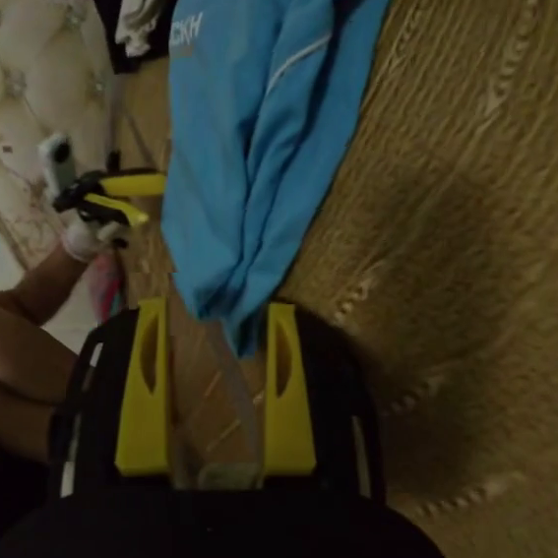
Q: If I drew a straight line from point (38, 246) to point (85, 86), how long would it be, in cm?
A: Around 93.4 centimeters.
Q: How far does the camera sit from point (39, 249), in cm?
A: 121.3 centimeters from the camera.
Q: Point (14, 125) closer than point (35, 256)?
A: Yes.
Q: How far away does point (27, 192) sit from the point where this was shot, in cm?
A: Around 102.7 centimeters.
Q: Not the pixel distance, the real one: how far is point (27, 192) from point (39, 249), in cm?
A: Close to 35.8 centimeters.
Q: Which is nearer to us in this shot, point (85, 86) or point (38, 246)?
A: It looks like point (85, 86) is nearer.
Q: Give me the depth of point (89, 106). I need it in cm.
A: Point (89, 106) sits about 106.4 centimeters away.
